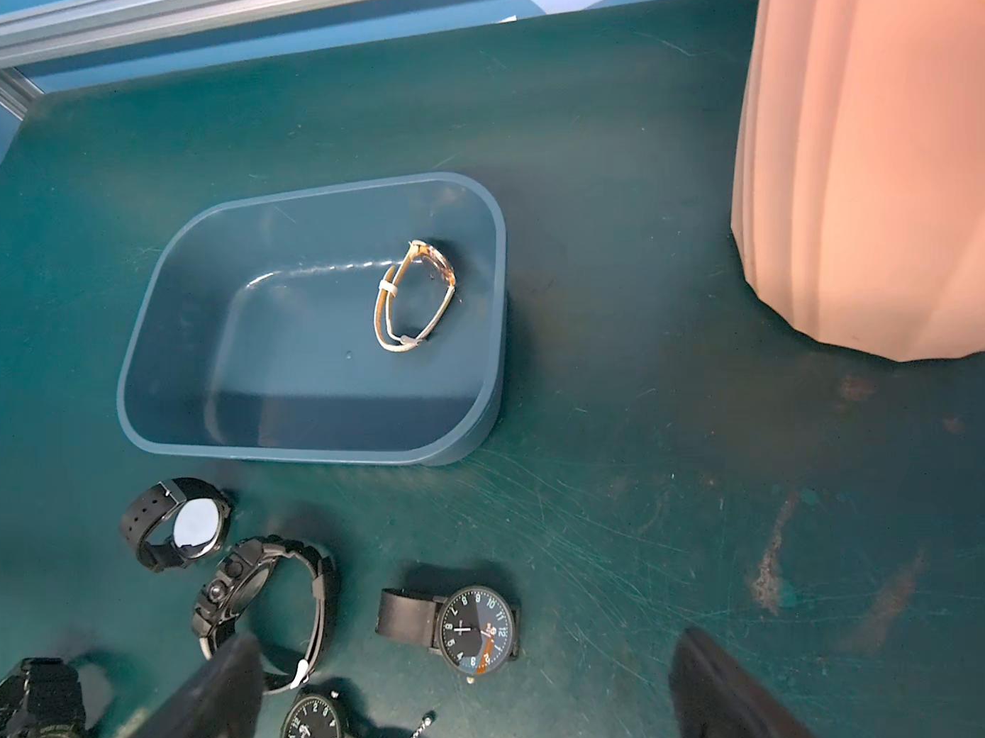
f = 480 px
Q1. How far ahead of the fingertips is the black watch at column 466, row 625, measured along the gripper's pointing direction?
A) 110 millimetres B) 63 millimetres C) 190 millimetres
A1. A) 110 millimetres

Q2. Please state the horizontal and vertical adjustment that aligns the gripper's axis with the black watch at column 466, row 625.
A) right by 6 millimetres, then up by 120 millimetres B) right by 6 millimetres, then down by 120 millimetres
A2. B) right by 6 millimetres, then down by 120 millimetres

